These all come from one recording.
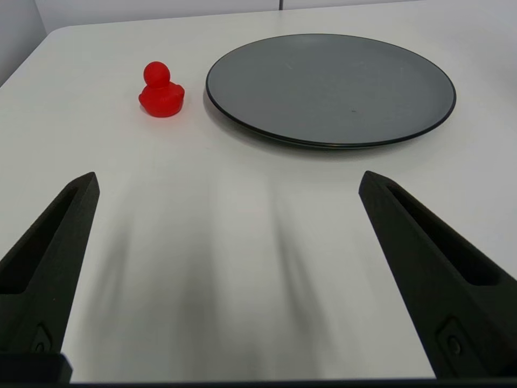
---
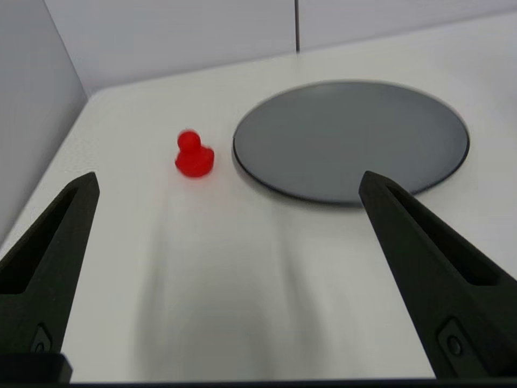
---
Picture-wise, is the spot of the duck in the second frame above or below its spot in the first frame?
Below.

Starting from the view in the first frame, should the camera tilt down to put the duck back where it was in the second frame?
No.

